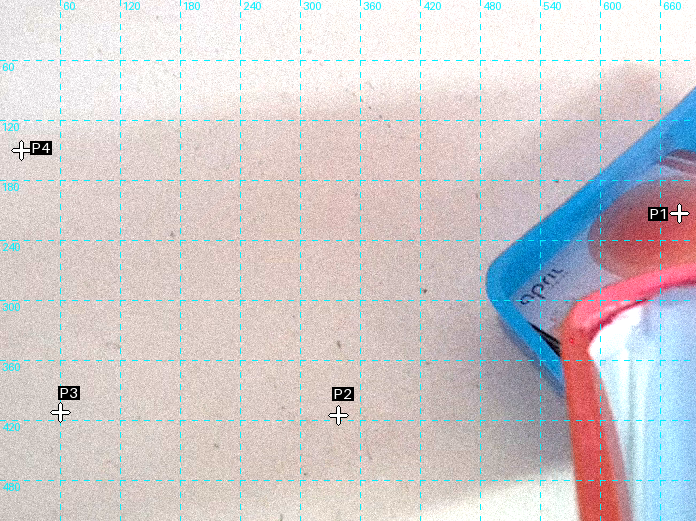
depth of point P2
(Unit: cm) 25.7 cm
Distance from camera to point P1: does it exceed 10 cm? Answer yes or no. Yes
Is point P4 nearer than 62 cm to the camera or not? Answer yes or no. Yes
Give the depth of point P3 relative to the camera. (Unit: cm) 26.1 cm
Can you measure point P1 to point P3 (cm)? 21.7 cm
